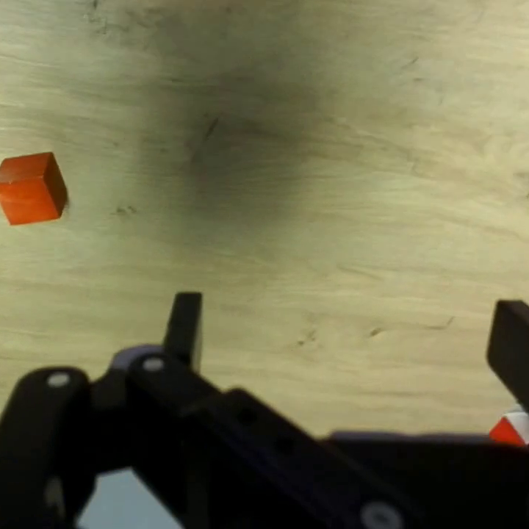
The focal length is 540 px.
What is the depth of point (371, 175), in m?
0.462
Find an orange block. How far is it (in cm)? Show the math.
Pixel: (31, 189)
Edges: (24, 156), (35, 222)
Size in pixels = sqrt((35 - 24)**2 + (222 - 156)**2) = 67 px
True size ~ 5.1 cm
Depth = focal length * true size / size in pixels = 540 * 5.1 / 67 = 41.1 cm
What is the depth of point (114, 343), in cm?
55.7
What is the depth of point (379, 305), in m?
0.564
